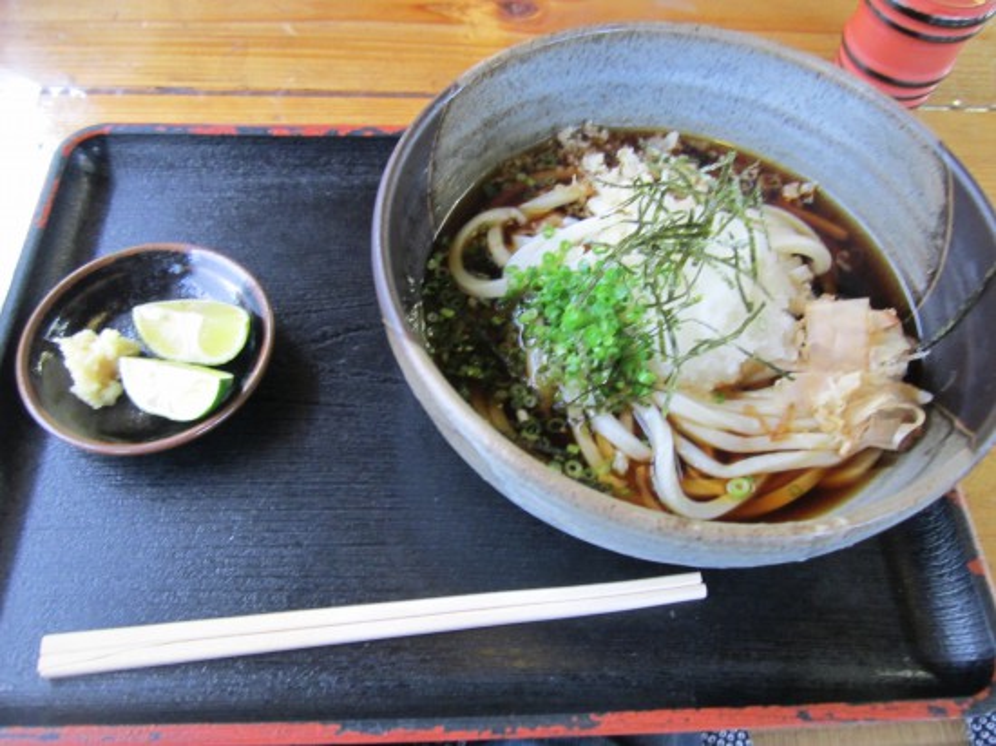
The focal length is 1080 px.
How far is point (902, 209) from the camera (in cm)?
35.5
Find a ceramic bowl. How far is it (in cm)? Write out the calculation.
Position in the image: (113, 310)
Edges: (26, 404), (252, 277)
Size in the image = √((252 - 26)² + (404 - 277)²) = 259 px
Real size ≈ 8.5 cm
Depth = focal length × real size / size in the image = 1080 × 8.5 / 259 = 35.4 cm
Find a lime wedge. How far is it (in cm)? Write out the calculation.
Position in the image: (192, 330)
Edges: (134, 325), (247, 335)
Size in the image = √((247 - 134)² + (335 - 325)²) = 113 px
Real size ≈ 3.6 cm
Depth = focal length × real size / size in the image = 1080 × 3.6 / 113 = 34.4 cm
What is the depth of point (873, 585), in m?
0.32
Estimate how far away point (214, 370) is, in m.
0.35
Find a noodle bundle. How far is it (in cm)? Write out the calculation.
Position in the image: (667, 326)
Edges: (457, 236), (917, 431)
Size in the image = √((917 - 457)² + (431 - 236)²) = 500 px
Real size ≈ 15.4 cm
Depth = focal length × real size / size in the image = 1080 × 15.4 / 500 = 33.3 cm
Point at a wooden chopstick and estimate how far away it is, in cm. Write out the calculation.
Position in the image: (343, 627)
Edges: (38, 659), (701, 589)
Size in the image = √((701 - 38)² + (659 - 589)²) = 667 px
Real size ≈ 19.0 cm
Depth = focal length × real size / size in the image = 1080 × 19.0 / 667 = 30.8 cm
